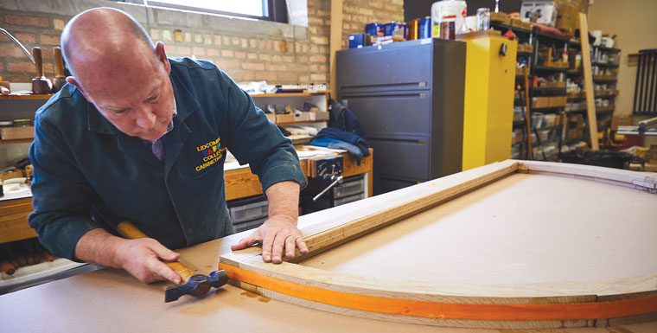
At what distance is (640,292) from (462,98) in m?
3.45

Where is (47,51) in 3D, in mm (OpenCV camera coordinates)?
(-1821, -744, 2645)

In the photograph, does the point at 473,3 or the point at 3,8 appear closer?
the point at 3,8

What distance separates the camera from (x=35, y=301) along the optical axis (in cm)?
89

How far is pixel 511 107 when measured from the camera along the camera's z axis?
4410 millimetres

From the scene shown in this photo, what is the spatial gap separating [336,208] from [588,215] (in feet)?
2.88

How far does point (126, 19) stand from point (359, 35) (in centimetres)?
341

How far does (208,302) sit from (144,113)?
453 mm

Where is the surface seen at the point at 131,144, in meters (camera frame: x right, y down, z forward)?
(-0.53, -0.06, 1.10)

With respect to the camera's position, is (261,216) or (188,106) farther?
(261,216)

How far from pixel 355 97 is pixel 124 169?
10.5 ft

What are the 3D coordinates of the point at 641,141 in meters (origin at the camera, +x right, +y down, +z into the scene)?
(5.26, -0.42, 6.86)

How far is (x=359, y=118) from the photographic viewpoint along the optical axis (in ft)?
13.7

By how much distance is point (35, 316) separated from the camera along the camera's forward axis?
2.71 ft

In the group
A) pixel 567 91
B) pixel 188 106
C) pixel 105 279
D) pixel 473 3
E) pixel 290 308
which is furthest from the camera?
pixel 567 91

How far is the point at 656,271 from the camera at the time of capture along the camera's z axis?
100cm

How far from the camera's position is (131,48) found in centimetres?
89

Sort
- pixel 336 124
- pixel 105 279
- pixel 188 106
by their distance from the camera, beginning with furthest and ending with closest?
pixel 336 124, pixel 188 106, pixel 105 279

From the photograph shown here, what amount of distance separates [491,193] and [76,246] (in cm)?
152

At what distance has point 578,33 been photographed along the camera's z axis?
6.89 metres

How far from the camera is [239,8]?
12.3 ft

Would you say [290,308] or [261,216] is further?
[261,216]

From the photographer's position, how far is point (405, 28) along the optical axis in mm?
4168
